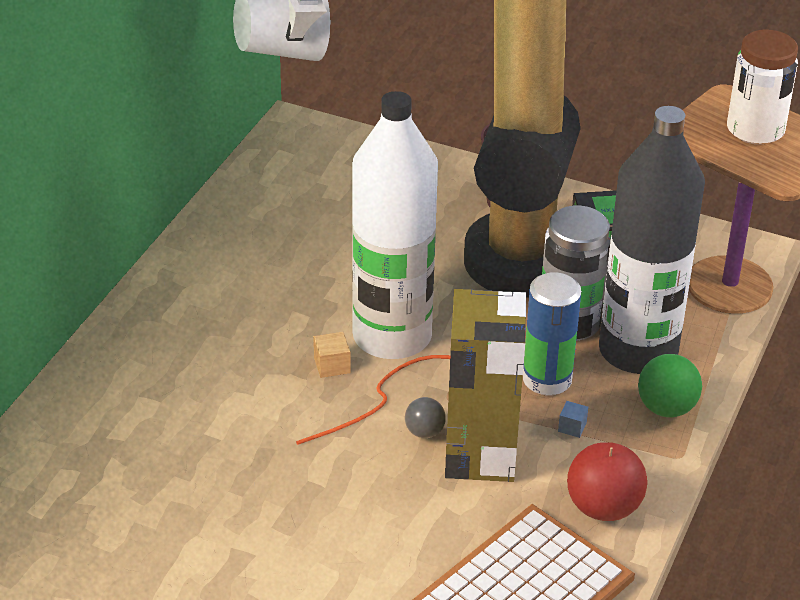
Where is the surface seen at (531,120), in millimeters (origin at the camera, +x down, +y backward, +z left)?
(-191, -1963, -140)

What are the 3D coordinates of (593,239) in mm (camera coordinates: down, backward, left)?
(-64, -1945, -204)

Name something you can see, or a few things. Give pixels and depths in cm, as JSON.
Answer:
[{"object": "jar", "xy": [763, 87], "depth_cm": 191.4}]

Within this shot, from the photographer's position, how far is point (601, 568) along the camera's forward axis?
5.791 feet

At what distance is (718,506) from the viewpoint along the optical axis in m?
2.769

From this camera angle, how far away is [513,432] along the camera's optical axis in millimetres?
1827

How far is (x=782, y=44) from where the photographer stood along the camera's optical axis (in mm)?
1914

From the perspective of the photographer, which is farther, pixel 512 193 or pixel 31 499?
pixel 512 193

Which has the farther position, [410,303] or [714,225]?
[714,225]

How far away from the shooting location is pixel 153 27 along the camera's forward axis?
79.16 inches

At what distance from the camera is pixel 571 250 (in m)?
1.953

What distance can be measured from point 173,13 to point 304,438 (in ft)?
1.656

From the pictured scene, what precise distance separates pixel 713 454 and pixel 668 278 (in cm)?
18.8

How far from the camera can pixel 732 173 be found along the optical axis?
192.9cm

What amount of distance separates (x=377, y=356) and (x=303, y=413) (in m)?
0.118

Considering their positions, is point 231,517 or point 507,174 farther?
point 507,174

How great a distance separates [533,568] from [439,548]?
0.324 feet

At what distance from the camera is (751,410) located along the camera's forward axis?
9.606 feet
